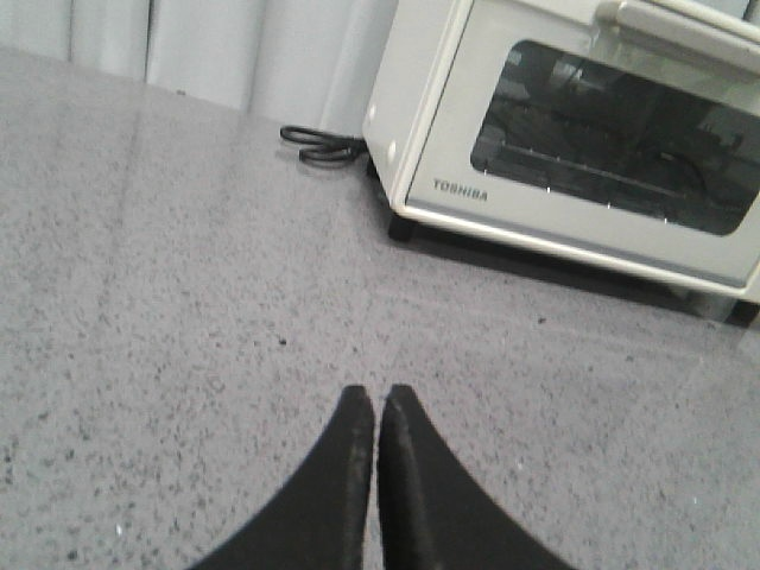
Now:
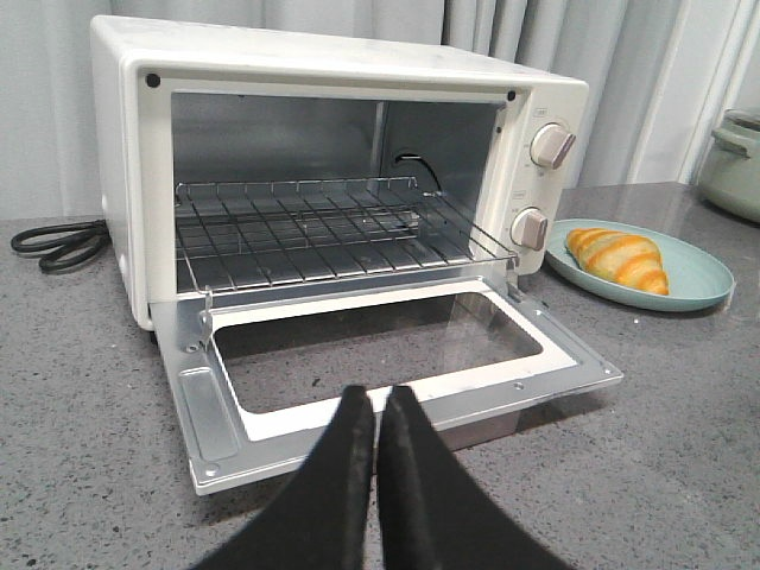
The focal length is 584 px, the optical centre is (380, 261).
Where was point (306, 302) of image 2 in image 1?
[552, 242]
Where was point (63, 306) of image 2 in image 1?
[316, 188]
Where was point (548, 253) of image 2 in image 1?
out of view
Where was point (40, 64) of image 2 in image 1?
out of view
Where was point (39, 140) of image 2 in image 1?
[323, 57]
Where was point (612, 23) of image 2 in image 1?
out of view
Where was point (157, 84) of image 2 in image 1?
out of view
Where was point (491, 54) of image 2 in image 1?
out of view
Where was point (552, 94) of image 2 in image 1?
out of view
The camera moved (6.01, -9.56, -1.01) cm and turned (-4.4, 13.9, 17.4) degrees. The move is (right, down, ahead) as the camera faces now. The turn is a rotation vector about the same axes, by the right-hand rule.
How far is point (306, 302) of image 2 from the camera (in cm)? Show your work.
Match in image 1: (552, 242)
Lens distortion: small
With the camera's turn undone = (552, 242) rotated by (4.4, -13.9, -17.4) degrees = (389, 171)
Shift in y = 171 - 302 = -131 px
Pixels from centre = 171 - 261 = -90 px
Depth = (focal length × move down - pixels from centre × move ahead) / shift = (584 × (-9.56) - (-90) × (-1.01)) / (-131) = (-5583.04 - 90.9) / (-131) = -5673.94 / (-131) = 43.3 cm
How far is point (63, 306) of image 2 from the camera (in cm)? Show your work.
Match in image 1: (316, 188)
Lens distortion: small
With the camera's turn undone = (316, 188) rotated by (4.4, -13.9, -17.4) degrees = (138, 183)
Shift in y = 183 - 306 = -123 px
Pixels from centre = 183 - 261 = -78 px
Depth = (focal length × move down - pixels from centre × move ahead) / shift = (584 × (-9.56) - (-78) × (-1.01)) / (-123) = (-5583.04 - 78.78) / (-123) = -5661.82 / (-123) = 46.0 cm
